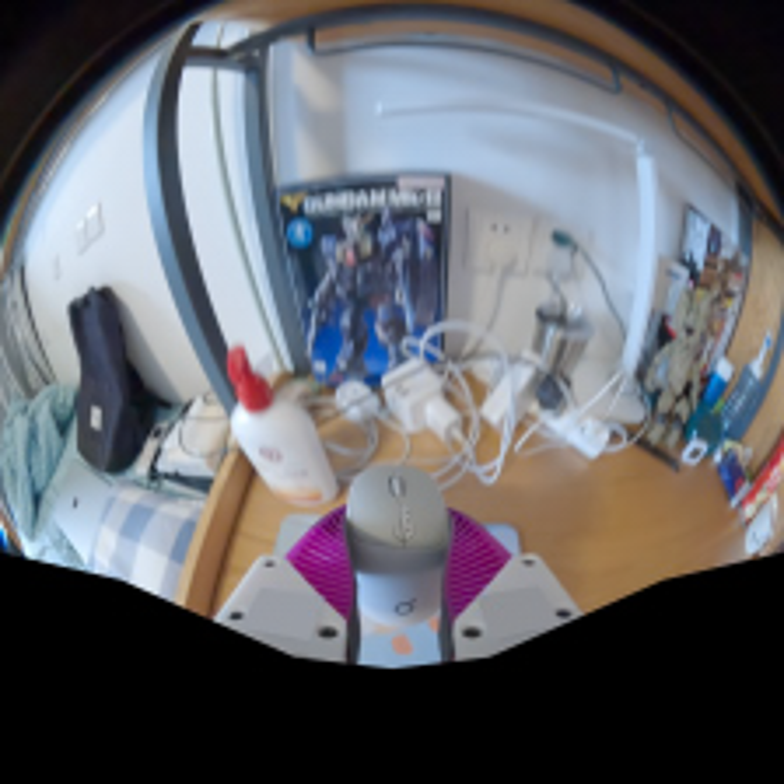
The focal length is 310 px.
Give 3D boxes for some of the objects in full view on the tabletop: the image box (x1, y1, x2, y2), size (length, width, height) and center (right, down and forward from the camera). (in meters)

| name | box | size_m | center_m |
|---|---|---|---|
| white bottle | [228, 346, 340, 508] | [0.074, 0.025, 0.198] | [-0.099, 0.056, 0.265] |
| white power adapter | [382, 357, 462, 441] | [0.101, 0.065, 0.065] | [0.036, 0.024, 0.383] |
| white power adapter | [336, 382, 382, 424] | [0.088, 0.055, 0.069] | [-0.046, 0.007, 0.405] |

